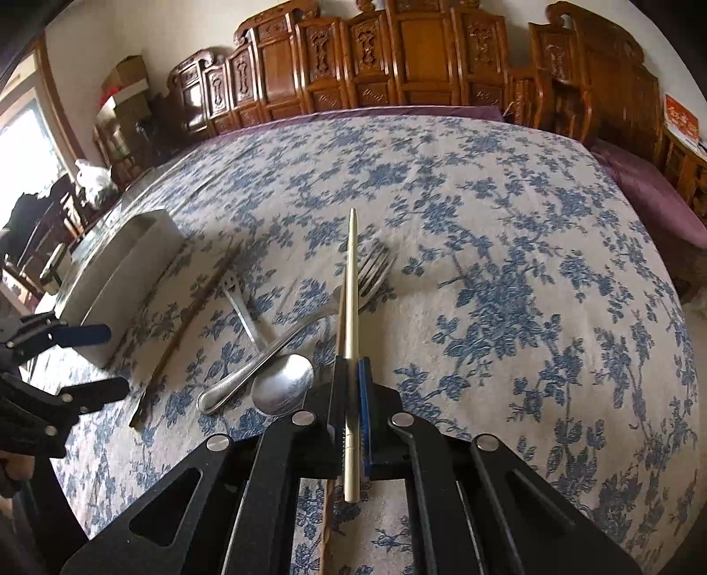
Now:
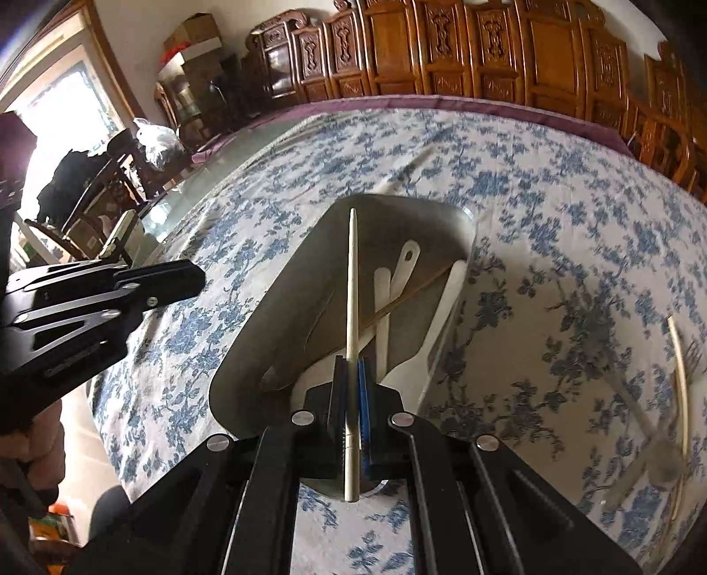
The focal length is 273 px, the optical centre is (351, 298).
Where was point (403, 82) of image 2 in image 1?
[290, 105]
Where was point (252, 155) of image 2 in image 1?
[140, 194]
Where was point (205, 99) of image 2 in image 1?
[133, 140]
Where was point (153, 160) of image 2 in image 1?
[92, 200]
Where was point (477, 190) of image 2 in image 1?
[229, 190]
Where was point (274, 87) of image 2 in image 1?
[190, 124]
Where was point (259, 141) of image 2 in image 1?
[150, 181]
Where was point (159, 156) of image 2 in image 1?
[96, 196]
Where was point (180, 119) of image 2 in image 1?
[113, 159]
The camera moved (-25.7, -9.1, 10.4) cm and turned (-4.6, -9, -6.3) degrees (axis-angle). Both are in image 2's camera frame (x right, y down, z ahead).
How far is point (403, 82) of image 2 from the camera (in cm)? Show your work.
Match in image 1: (290, 105)
Lens distortion: too large to triangulate
Depth ≈ 91.2 cm
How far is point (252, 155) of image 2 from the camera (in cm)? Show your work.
Match in image 1: (140, 194)
Lens distortion: too large to triangulate
Depth ≈ 53.0 cm
